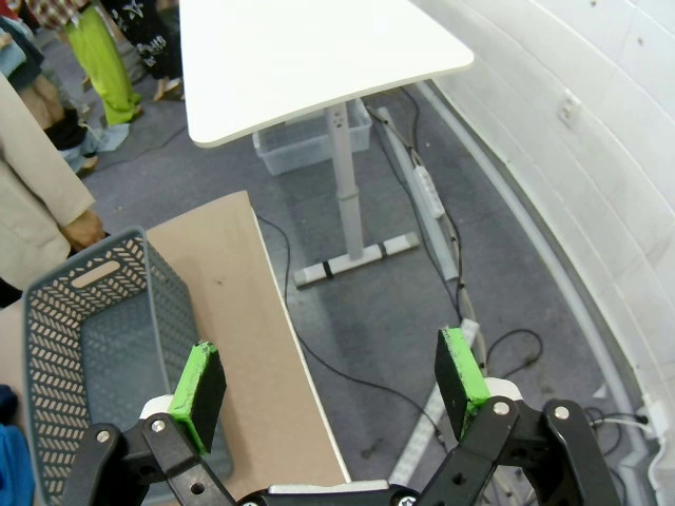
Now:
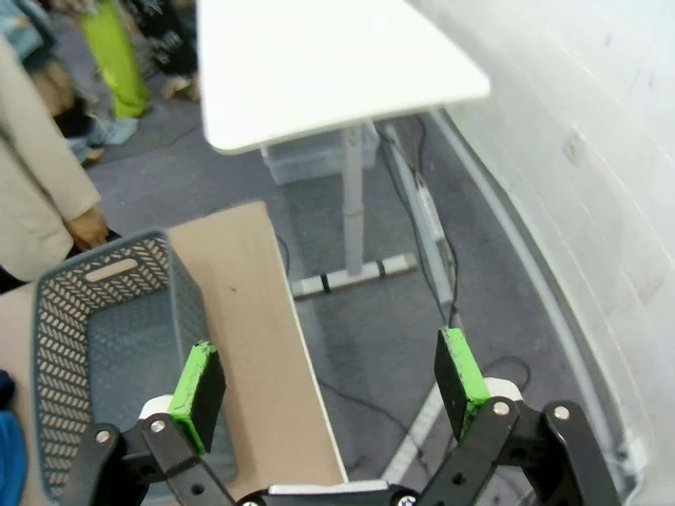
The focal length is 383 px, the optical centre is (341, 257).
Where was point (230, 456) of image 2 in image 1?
[224, 452]
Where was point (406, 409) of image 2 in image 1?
[419, 388]
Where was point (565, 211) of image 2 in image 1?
[565, 177]
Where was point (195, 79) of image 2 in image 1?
[182, 78]
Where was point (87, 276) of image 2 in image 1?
[73, 283]
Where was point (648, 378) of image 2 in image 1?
[662, 344]
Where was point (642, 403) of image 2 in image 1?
[659, 369]
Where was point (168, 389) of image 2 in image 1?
[163, 390]
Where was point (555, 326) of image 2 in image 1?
[564, 295]
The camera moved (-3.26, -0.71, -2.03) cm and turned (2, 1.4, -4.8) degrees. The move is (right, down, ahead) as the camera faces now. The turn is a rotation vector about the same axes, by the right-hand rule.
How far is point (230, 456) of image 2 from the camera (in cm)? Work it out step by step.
Same point in image 1: (224, 452)
Lens distortion: too large to triangulate
Estimated depth ≈ 40.0 cm
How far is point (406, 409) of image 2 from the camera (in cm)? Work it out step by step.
Same point in image 1: (419, 388)
Lens distortion: too large to triangulate
Estimated depth ≈ 122.8 cm
